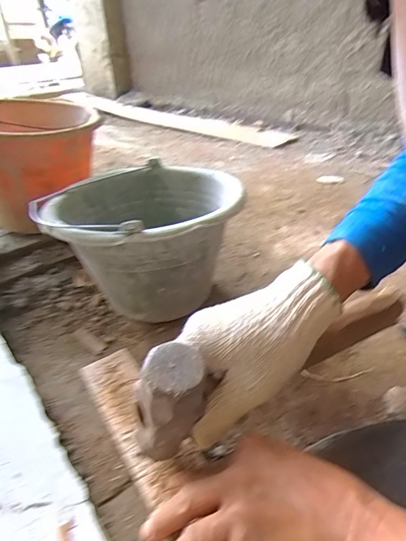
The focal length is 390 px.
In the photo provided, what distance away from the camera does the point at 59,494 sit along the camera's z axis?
34.2 cm

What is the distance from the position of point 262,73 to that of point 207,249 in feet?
4.340

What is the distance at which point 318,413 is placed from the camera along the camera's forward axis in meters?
0.409

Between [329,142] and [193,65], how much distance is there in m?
0.869

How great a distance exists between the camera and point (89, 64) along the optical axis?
243.7cm

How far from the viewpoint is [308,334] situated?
0.288 metres

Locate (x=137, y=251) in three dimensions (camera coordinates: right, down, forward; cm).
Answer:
(-7.5, -2.2, 44.6)

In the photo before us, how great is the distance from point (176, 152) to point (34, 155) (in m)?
0.747

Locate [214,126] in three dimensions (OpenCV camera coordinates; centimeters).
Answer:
(5.0, -62.3, 167.4)

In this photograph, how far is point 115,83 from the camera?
226.9 centimetres

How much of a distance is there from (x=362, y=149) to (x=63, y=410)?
3.822 ft

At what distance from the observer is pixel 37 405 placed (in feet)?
1.338

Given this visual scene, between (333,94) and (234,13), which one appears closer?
(333,94)

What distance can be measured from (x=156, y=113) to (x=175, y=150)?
803 mm

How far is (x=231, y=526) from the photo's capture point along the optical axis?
24.0 centimetres

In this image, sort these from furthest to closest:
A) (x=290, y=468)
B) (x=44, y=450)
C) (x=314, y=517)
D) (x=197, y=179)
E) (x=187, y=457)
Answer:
1. (x=197, y=179)
2. (x=44, y=450)
3. (x=187, y=457)
4. (x=290, y=468)
5. (x=314, y=517)

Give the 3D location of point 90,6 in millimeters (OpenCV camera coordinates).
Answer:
(-657, -1539, 2251)

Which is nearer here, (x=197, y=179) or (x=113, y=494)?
(x=113, y=494)

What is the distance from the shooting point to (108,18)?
2.311 m

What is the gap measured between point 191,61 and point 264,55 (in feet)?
1.474

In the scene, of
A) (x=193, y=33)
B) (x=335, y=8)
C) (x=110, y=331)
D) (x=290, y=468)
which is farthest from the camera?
(x=193, y=33)

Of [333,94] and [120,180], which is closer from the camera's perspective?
[120,180]

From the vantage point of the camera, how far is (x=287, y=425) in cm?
39.9
